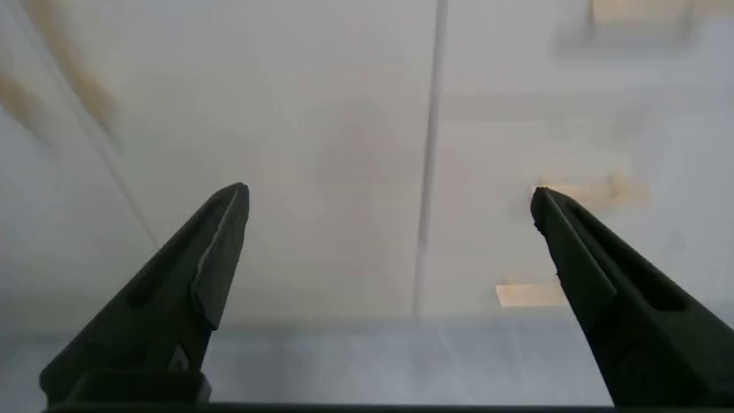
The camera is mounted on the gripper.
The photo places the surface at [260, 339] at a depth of 31.3 in.
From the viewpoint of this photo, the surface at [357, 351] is 30.0 in away.
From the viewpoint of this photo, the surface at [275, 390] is 28.1 in away.
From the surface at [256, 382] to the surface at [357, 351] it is 8.0 in.
